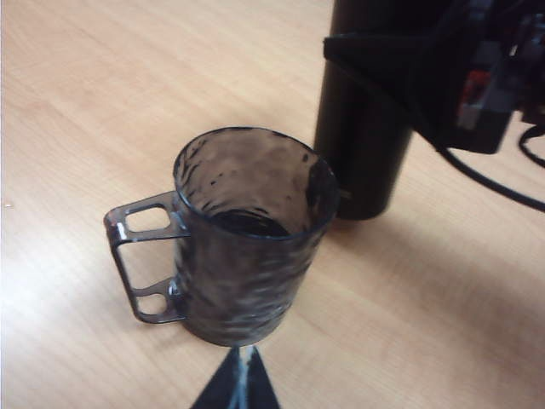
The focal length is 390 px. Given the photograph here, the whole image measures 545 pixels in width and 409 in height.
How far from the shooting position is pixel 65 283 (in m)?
0.22

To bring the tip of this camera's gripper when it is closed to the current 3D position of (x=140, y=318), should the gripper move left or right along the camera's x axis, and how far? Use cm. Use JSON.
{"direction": "left", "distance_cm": 6.2}

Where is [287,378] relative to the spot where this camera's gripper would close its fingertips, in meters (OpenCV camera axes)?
(0.013, 0.056, 0.115)

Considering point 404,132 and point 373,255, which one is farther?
point 373,255

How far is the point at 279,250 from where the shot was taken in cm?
15.7

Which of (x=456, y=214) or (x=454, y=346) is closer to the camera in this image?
(x=454, y=346)

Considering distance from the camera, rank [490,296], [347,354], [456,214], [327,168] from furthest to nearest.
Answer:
1. [456,214]
2. [490,296]
3. [347,354]
4. [327,168]

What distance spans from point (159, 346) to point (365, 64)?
18.1 cm

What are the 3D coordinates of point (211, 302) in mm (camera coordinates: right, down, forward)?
(-33, 47, 188)

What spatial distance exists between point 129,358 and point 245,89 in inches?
11.89

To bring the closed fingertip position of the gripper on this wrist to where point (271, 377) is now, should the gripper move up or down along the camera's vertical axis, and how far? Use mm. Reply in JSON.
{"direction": "down", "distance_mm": 54}

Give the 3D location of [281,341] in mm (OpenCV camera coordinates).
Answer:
(1, 79, 224)

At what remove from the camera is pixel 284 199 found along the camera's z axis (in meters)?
0.22

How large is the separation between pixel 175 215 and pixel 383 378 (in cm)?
15.1

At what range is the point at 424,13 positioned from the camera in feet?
0.60

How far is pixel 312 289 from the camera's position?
254mm

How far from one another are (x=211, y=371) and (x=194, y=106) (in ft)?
0.83

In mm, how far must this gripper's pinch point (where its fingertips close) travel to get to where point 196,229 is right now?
73

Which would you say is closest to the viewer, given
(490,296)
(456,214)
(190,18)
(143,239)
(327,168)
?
(143,239)

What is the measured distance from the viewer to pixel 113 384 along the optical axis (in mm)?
190

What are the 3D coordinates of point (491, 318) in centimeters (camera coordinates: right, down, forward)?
(14.7, 7.8, 27.0)

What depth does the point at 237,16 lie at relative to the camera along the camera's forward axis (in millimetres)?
556

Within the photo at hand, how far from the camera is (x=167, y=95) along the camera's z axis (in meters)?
0.38

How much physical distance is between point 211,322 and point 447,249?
203mm

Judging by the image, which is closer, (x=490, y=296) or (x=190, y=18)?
(x=490, y=296)

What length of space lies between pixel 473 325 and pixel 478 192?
159mm

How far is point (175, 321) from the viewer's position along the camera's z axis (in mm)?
219
